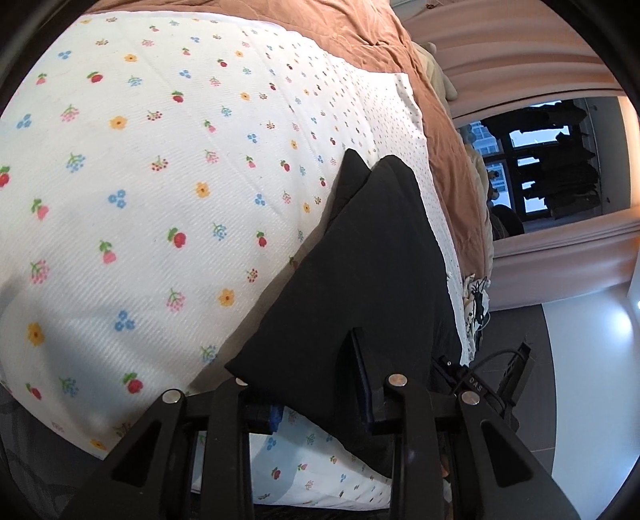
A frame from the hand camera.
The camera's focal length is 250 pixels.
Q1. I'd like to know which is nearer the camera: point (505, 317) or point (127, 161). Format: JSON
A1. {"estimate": "point (127, 161)"}

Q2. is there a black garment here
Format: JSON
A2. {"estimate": true}

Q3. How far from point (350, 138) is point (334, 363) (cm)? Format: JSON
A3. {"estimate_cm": 23.2}

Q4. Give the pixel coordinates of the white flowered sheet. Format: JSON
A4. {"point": [140, 192]}

